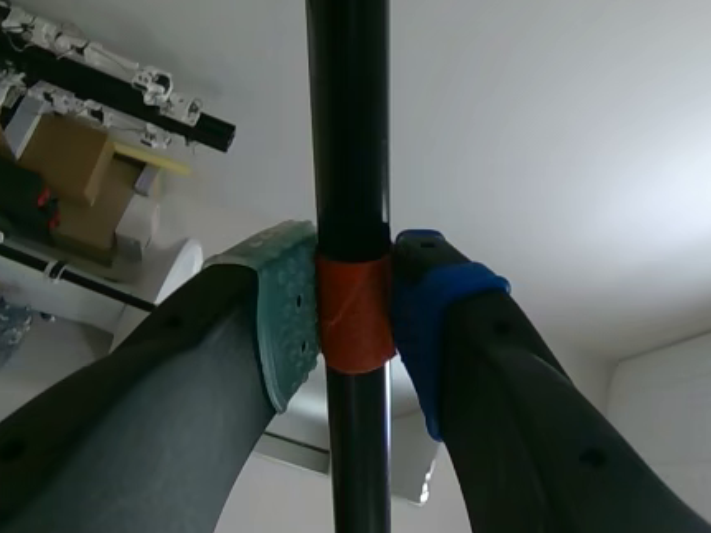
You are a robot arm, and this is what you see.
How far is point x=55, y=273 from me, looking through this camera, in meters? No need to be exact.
approx. 1.53 m

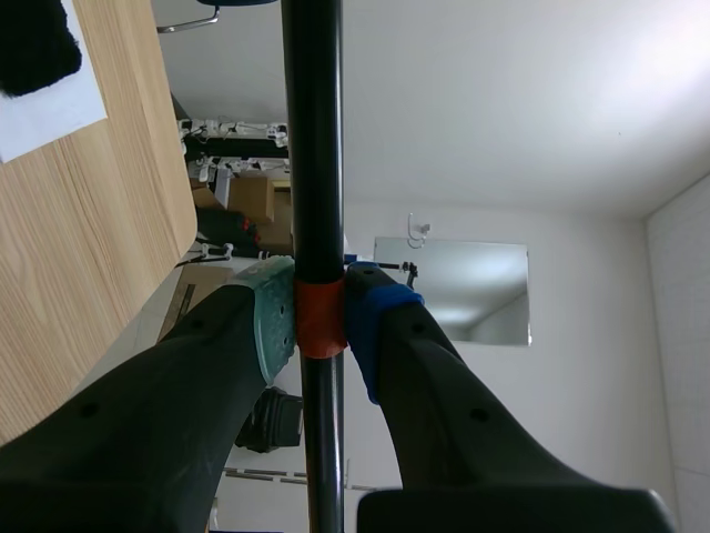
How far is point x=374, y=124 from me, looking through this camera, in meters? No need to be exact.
approx. 2.04 m

